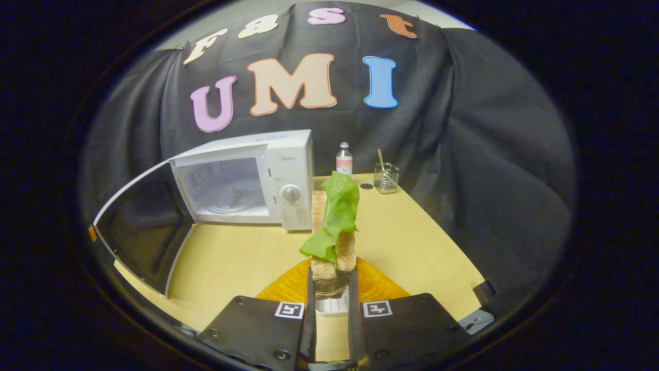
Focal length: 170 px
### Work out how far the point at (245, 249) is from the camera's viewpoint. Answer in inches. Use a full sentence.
The point at (245, 249) has a depth from the camera of 14.5 in.

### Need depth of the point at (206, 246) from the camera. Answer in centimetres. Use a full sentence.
The range from the camera to the point at (206, 246) is 35.3 cm.

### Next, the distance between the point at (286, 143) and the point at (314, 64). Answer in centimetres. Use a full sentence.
The direct distance between the point at (286, 143) and the point at (314, 64) works out to 54.2 cm.

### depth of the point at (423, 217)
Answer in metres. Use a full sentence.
In camera coordinates, the point at (423, 217) has a depth of 0.487 m.

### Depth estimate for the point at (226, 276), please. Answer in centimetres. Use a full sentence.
From where the picture was taken, the point at (226, 276) is about 27.9 cm away.

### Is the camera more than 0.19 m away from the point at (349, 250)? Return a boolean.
False

